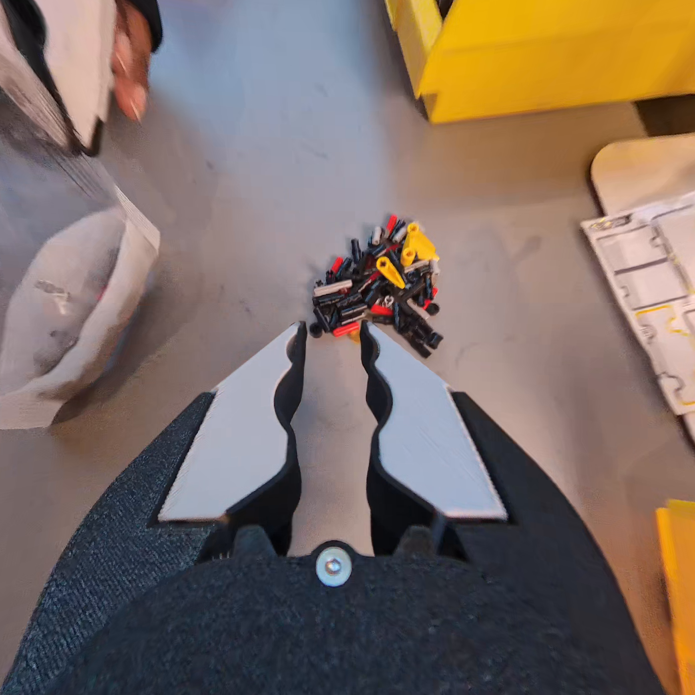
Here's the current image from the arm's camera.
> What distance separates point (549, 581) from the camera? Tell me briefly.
Point (549, 581) lies at roughly 5.3 cm from the camera.
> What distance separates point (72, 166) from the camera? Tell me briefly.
Point (72, 166) lies at roughly 22.3 cm from the camera.
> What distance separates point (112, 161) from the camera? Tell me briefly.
Point (112, 161) lies at roughly 22.1 cm from the camera.
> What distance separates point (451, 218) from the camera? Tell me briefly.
Point (451, 218) lies at roughly 22.1 cm from the camera.
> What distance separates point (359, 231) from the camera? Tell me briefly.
Point (359, 231) lies at roughly 21.5 cm from the camera.
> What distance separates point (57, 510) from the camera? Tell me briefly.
Point (57, 510) lies at roughly 16.1 cm from the camera.
